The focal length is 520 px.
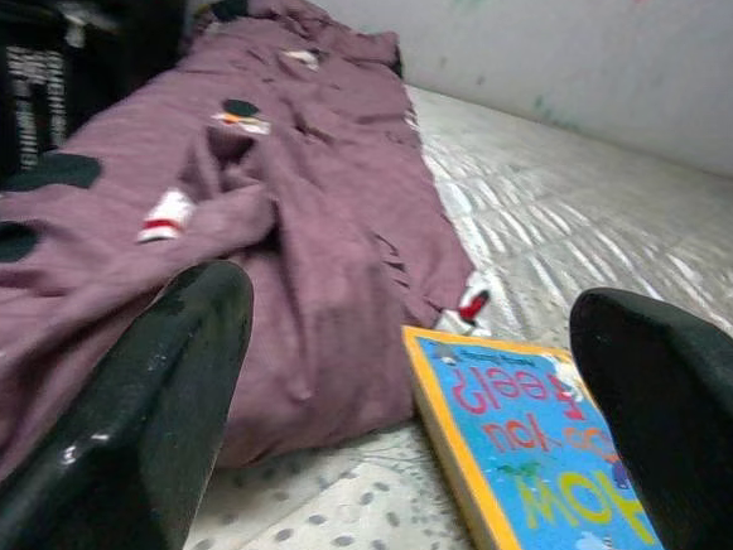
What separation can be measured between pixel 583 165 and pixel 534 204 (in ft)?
1.384

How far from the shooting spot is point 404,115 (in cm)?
89.9

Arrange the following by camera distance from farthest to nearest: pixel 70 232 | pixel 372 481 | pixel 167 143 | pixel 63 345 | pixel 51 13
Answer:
pixel 51 13
pixel 167 143
pixel 70 232
pixel 372 481
pixel 63 345

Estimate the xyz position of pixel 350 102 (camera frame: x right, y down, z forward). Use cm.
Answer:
(-2.8, -29.4, 86.7)

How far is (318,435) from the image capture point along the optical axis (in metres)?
0.253

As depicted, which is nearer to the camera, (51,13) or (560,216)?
(560,216)

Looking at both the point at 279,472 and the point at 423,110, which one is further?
the point at 423,110

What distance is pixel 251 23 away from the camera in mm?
1153

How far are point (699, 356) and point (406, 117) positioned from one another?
88.9 centimetres

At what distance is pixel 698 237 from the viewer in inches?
33.81

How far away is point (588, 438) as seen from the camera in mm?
327

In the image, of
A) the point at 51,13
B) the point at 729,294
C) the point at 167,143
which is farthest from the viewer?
the point at 51,13

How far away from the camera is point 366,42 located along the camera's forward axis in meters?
1.238

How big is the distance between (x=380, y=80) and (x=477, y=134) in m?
0.240

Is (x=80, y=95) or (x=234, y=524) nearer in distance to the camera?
(x=234, y=524)

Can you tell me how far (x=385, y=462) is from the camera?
0.929ft

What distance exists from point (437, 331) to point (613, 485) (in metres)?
0.144

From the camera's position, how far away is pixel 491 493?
25.5 cm

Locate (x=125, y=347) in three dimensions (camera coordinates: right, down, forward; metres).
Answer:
(-0.031, 0.009, 0.067)

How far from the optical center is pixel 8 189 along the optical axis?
415 mm

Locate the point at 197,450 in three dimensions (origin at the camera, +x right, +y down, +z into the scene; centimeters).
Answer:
(-2.5, 2.6, 7.6)

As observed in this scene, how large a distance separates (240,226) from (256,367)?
6.7 cm

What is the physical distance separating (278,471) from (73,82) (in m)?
1.058
